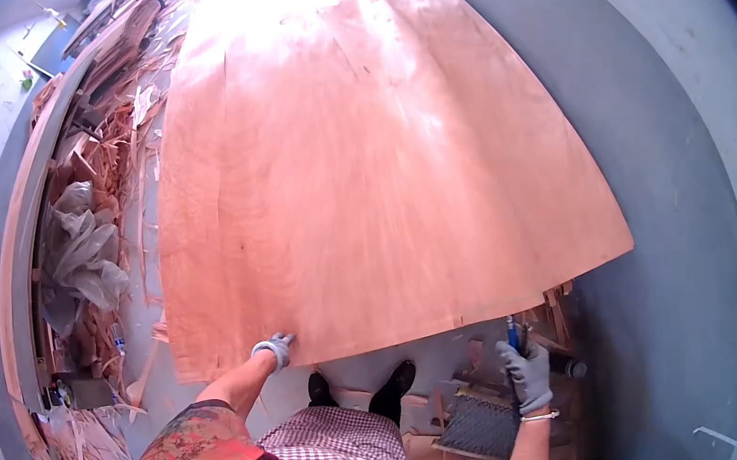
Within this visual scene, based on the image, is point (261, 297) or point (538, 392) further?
point (261, 297)

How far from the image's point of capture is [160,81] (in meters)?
1.97

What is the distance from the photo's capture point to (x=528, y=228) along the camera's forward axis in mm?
653

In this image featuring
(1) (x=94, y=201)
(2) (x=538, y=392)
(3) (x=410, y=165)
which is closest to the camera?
(2) (x=538, y=392)

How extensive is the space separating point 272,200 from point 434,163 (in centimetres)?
42.2

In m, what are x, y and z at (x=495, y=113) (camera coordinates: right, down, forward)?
(0.369, -0.340, 0.739)

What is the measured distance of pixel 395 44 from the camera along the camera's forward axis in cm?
65.8

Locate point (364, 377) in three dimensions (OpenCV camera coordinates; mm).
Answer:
(-14, 601, 1079)

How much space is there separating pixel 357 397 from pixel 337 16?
1497 mm

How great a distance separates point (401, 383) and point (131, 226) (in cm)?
190.1

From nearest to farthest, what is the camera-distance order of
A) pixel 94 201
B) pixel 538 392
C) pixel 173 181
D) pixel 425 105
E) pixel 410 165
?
pixel 538 392, pixel 425 105, pixel 410 165, pixel 173 181, pixel 94 201

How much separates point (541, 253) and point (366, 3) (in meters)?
0.94

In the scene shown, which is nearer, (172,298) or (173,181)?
(172,298)

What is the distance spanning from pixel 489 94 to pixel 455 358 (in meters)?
0.99

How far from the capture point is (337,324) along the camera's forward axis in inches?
25.70

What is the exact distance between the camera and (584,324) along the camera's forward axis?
870 mm

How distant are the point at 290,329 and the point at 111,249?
65.09 inches

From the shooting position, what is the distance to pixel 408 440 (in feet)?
3.38

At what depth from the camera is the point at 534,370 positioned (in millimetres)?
342

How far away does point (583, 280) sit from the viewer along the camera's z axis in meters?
0.84

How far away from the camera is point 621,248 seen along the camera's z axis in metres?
0.57

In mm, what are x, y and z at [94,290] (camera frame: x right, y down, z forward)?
(-1821, 363, 1260)

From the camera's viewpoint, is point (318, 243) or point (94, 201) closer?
point (318, 243)
